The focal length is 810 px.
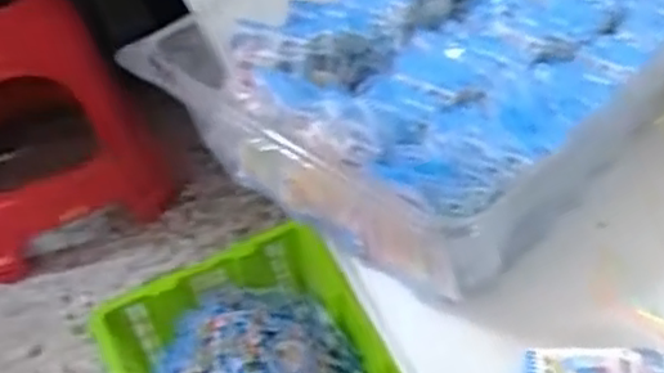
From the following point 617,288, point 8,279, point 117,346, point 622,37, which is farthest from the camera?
point 8,279

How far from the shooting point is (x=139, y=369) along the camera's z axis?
120.0 cm

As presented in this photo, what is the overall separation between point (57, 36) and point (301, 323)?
0.544 meters

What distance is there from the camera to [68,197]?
1.497 m

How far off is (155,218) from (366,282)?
967mm

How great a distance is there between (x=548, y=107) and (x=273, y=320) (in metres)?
0.774

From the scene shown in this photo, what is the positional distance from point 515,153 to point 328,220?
162mm

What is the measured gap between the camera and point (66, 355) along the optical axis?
139.7cm

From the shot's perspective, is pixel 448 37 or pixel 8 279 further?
pixel 8 279

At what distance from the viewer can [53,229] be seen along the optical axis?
1.519 metres

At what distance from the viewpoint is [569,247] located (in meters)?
0.625

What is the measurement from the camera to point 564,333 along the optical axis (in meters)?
0.589

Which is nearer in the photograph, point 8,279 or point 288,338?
point 288,338

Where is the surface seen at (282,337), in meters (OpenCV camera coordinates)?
(-0.069, 0.228, 1.261)

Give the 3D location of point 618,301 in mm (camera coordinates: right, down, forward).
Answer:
(220, 89, 598)

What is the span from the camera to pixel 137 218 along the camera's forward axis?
1.564 metres

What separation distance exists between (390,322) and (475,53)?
23.5 centimetres

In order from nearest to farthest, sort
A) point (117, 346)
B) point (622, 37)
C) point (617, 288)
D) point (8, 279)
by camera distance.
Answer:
point (617, 288) → point (622, 37) → point (117, 346) → point (8, 279)

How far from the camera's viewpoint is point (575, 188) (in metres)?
0.659

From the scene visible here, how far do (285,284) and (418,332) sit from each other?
2.429 ft

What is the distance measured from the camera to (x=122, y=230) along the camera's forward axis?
1550mm

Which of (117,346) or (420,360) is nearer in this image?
(420,360)

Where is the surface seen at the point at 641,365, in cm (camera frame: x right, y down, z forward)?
(20.8, 12.2, 52.2)
